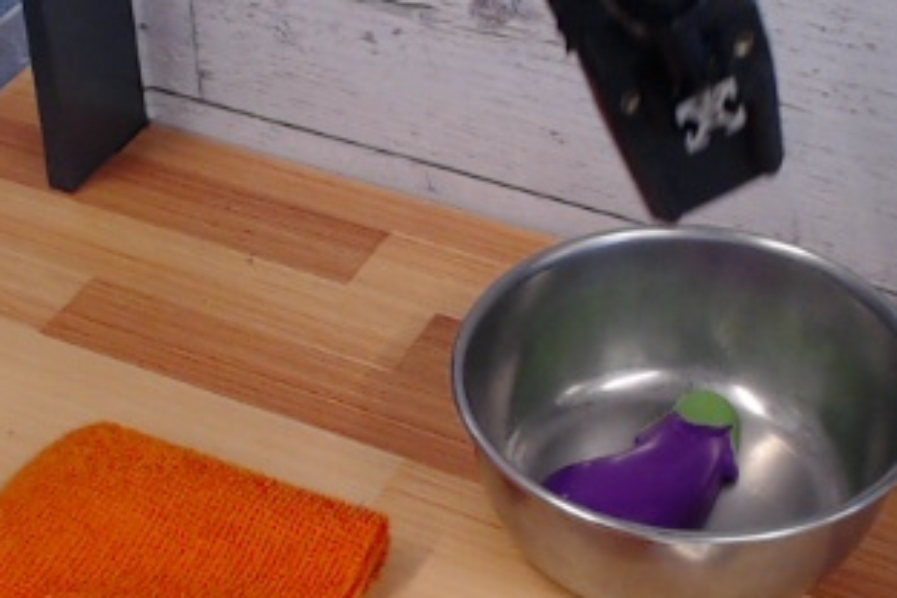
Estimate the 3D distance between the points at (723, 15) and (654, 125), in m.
0.023
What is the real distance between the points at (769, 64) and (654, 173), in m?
0.027
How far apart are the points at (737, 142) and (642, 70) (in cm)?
3.9
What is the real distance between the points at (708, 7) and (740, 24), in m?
0.006
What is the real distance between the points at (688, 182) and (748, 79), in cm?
3.2
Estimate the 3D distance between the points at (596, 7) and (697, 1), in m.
0.099
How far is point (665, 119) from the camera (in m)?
0.297
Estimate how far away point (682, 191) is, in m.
0.325
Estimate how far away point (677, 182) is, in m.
0.323
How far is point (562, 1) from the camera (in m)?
0.360
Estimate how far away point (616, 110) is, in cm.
29.4
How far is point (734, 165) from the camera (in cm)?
32.3
